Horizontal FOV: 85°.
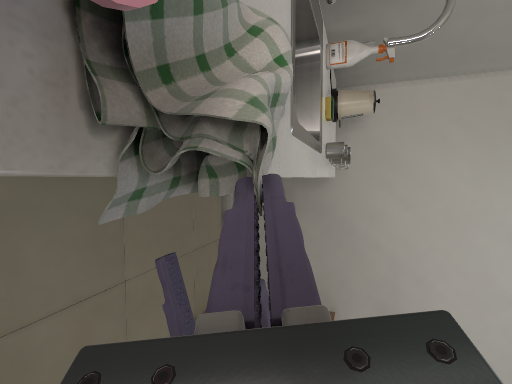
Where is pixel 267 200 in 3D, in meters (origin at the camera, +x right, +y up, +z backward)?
(0.006, -0.004, -0.135)

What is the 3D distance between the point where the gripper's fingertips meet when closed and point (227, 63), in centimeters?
10.3

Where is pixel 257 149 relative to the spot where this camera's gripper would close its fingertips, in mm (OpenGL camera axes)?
(-2, 20, 19)

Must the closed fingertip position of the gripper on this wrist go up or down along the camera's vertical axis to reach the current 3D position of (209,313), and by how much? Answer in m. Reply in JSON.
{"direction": "down", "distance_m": 0.035}

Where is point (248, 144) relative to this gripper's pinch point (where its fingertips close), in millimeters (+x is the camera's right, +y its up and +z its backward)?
(-7, 26, 5)

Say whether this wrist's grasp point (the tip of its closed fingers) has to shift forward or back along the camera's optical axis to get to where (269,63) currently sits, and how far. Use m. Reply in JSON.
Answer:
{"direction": "forward", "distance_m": 0.054}

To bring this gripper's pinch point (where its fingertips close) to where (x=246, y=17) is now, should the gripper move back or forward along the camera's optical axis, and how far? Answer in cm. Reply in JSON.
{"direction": "forward", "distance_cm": 6.1}

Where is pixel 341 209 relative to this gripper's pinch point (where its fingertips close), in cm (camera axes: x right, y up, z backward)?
(60.6, -12.7, -180.7)

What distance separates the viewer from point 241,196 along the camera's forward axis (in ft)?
0.47

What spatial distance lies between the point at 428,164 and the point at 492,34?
0.77 meters

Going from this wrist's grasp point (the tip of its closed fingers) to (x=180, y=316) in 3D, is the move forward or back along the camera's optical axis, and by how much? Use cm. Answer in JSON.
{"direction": "forward", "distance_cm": 5.5}

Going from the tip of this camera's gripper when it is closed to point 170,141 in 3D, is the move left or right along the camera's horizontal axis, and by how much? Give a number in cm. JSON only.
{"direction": "left", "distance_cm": 6.4}

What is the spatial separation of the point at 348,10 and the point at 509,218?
5.110 feet

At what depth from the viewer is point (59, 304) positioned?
1.04 m

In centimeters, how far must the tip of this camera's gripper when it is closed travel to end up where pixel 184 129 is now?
6.0

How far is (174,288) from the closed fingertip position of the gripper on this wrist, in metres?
0.12

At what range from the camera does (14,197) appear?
0.90m

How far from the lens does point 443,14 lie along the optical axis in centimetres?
69.6

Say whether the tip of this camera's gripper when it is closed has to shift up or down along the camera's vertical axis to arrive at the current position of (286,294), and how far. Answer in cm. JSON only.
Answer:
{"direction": "down", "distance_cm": 3.2}

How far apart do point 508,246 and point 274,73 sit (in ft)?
6.99
